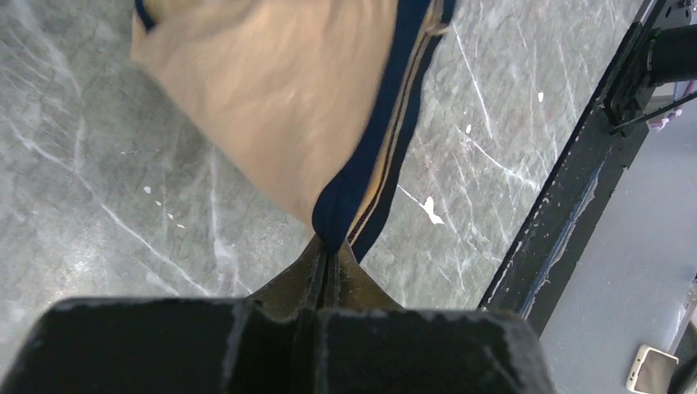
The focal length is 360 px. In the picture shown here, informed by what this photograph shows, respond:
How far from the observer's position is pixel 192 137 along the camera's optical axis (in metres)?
0.22

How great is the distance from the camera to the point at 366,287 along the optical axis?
87 millimetres

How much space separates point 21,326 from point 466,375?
10.07 inches

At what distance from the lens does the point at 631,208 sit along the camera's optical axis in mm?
491

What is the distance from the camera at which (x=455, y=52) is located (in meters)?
0.30

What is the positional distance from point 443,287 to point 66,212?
0.989 ft

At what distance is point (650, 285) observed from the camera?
1.859 feet

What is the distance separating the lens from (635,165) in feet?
1.56

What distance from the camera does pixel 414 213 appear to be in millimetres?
312

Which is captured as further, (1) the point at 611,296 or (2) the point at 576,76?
(1) the point at 611,296

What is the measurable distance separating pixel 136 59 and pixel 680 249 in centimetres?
81.0

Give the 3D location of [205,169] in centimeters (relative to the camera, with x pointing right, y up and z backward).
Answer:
(-9.0, 1.9, -22.5)

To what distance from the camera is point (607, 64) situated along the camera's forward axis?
412 mm

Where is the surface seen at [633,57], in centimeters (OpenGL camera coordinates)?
(34.2, 17.0, -42.0)

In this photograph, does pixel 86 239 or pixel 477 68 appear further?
pixel 477 68

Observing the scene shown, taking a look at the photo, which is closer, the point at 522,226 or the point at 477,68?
the point at 477,68

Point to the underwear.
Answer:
[279,90]

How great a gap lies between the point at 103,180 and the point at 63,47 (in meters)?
0.07
